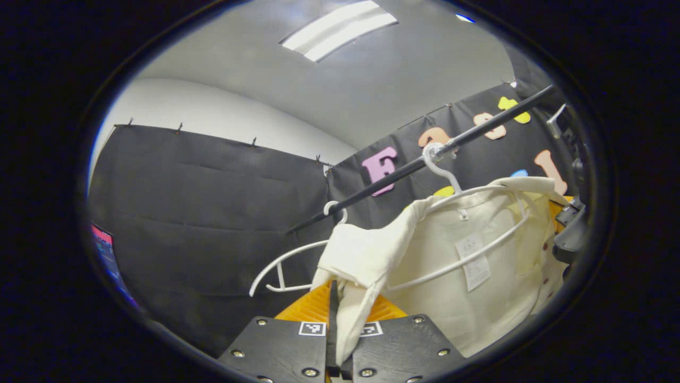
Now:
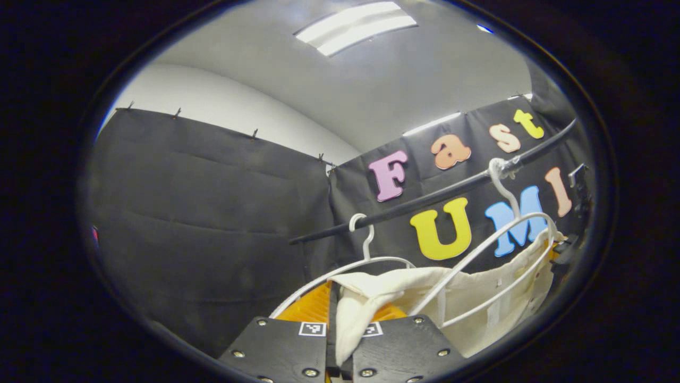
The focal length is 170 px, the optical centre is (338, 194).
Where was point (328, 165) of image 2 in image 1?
[325, 165]
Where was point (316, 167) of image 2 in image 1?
[314, 168]
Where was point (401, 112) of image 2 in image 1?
[393, 109]
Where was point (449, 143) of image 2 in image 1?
[435, 136]
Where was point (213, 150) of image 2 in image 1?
[216, 160]
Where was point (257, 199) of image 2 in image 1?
[260, 201]
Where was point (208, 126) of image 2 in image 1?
[210, 138]
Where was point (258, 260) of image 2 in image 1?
[264, 256]
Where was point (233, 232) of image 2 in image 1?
[240, 231]
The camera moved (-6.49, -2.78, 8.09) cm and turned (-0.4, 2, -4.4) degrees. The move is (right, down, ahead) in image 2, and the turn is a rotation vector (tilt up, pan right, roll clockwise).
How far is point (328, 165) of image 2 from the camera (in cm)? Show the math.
Match in image 1: (325, 165)
Lens distortion: small
With the camera's turn undone = (325, 165) rotated by (0.4, -2, 4.4) degrees = (321, 163)
Parallax in x = 321 - 328 = -7 px, too small to triangulate
Depth: about 161.7 cm
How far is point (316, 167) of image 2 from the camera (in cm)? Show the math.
Match in image 1: (314, 168)
Lens distortion: small
With the camera's turn undone = (314, 168) rotated by (0.4, -2, 4.4) degrees = (310, 165)
Parallax in x = 310 - 316 = -6 px, too small to triangulate
Depth: about 143.6 cm
